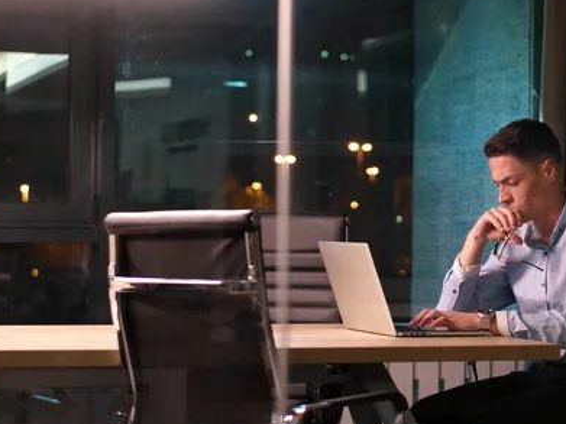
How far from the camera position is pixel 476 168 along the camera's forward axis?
408cm

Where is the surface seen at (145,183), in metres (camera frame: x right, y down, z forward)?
(-0.64, -0.13, 5.17)

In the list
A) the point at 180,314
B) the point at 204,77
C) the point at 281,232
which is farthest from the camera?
the point at 204,77

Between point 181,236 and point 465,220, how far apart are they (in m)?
1.88

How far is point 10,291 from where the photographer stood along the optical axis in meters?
5.24

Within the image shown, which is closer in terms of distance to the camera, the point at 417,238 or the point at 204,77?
the point at 417,238

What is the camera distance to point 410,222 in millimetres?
4345

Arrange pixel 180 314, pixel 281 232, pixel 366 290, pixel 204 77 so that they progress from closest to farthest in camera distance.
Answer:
1. pixel 180 314
2. pixel 366 290
3. pixel 281 232
4. pixel 204 77

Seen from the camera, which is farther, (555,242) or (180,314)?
(555,242)

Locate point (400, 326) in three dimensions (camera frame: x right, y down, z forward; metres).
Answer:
(0.33, 0.32, 3.08)

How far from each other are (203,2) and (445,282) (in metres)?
2.34

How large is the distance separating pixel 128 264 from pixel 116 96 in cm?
279

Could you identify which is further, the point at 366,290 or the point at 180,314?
the point at 366,290

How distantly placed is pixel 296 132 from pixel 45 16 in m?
1.66

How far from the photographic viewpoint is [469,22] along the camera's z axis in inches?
172

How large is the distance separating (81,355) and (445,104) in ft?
6.89

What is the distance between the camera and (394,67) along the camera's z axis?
4553 mm

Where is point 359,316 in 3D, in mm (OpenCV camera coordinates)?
(220, 299, 3164)

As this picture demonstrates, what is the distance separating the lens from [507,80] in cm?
413

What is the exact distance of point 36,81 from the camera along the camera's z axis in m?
5.36

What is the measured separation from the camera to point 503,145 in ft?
11.7

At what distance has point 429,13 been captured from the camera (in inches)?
177

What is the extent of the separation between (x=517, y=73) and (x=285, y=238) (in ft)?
3.56
